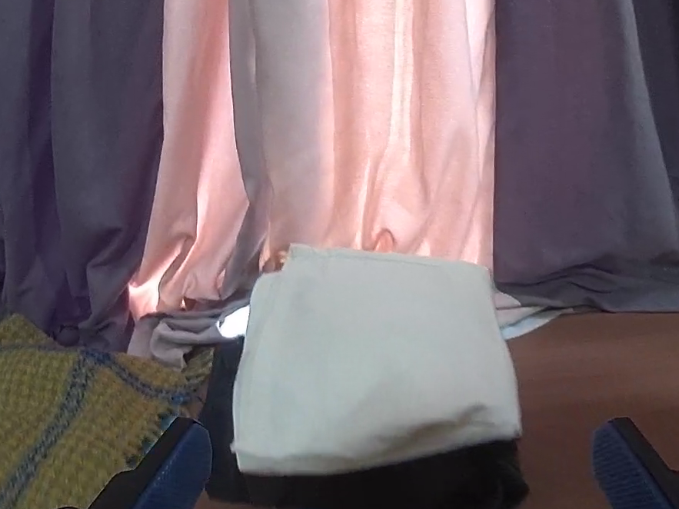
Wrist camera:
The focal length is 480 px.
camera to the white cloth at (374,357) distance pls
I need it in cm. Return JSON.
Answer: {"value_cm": 35.4}
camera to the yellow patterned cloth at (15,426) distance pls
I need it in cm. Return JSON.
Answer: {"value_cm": 44.4}
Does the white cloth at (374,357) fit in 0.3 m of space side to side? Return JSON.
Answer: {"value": true}
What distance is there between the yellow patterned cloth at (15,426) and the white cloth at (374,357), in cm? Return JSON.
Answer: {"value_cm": 50.6}
